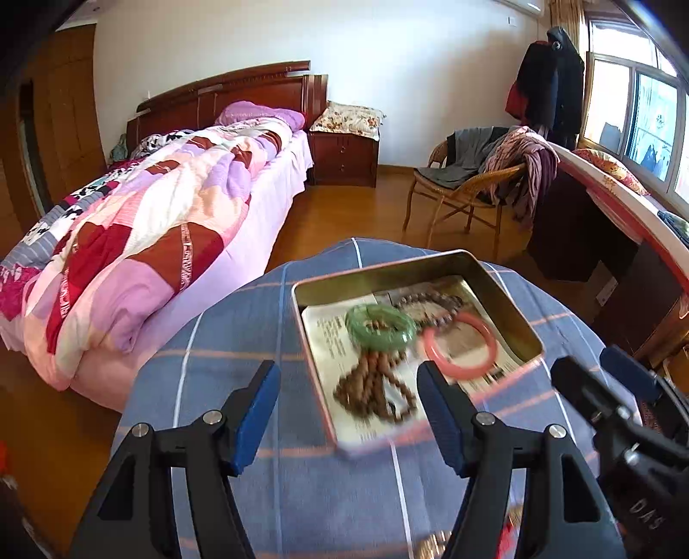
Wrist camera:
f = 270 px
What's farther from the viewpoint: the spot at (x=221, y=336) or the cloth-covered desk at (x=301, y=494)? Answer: spot at (x=221, y=336)
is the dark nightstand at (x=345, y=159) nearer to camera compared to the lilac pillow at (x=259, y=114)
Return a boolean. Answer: False
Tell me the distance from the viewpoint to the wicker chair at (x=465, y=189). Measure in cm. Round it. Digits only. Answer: 93
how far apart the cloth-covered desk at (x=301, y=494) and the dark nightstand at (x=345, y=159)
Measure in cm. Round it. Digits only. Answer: 206
